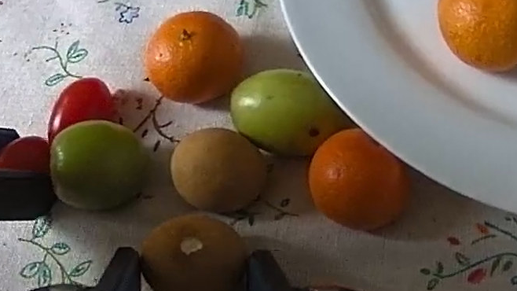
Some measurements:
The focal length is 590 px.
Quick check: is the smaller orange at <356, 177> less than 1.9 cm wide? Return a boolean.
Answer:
False
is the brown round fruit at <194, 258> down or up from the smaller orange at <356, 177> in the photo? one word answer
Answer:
Down.
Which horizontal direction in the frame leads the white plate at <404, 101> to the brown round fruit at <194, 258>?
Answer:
Left.
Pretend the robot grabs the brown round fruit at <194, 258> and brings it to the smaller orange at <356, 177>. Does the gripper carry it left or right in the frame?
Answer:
Right.
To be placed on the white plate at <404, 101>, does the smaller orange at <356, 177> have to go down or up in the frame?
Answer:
Up.
